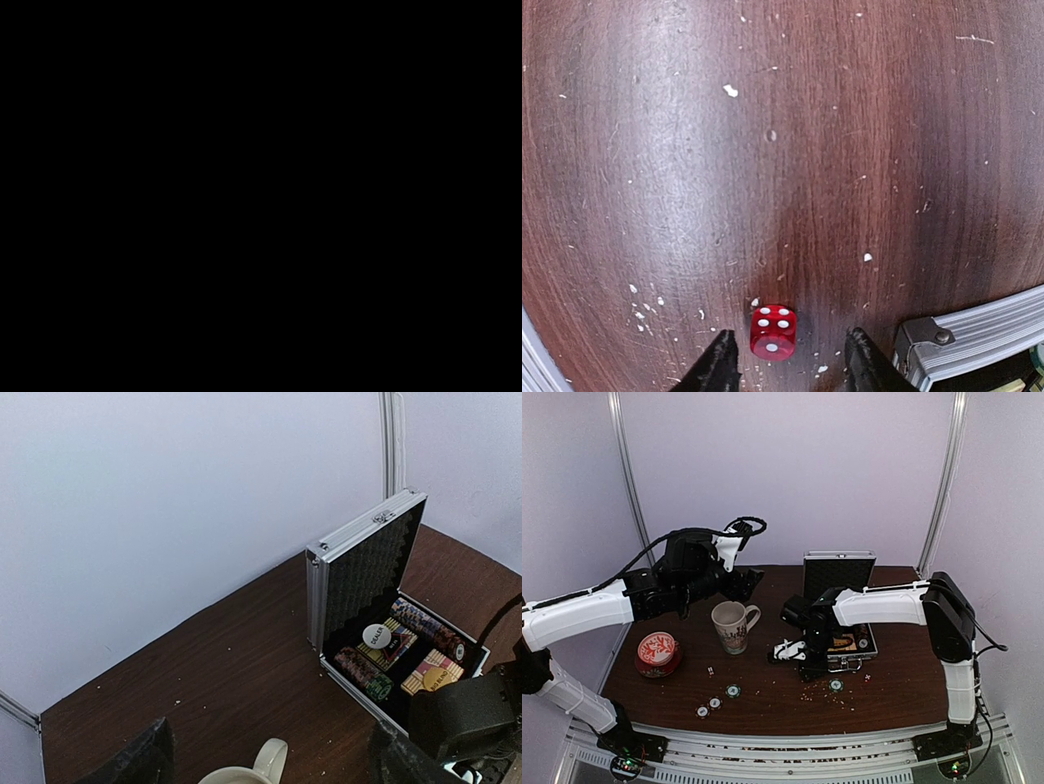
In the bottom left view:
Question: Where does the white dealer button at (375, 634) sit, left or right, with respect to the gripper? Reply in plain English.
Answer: Relative to the gripper, the white dealer button at (375, 634) is on the right.

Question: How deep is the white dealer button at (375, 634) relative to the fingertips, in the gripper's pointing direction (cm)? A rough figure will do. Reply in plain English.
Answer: The forward offset of the white dealer button at (375, 634) from the gripper's fingertips along the approach axis is 29 cm.

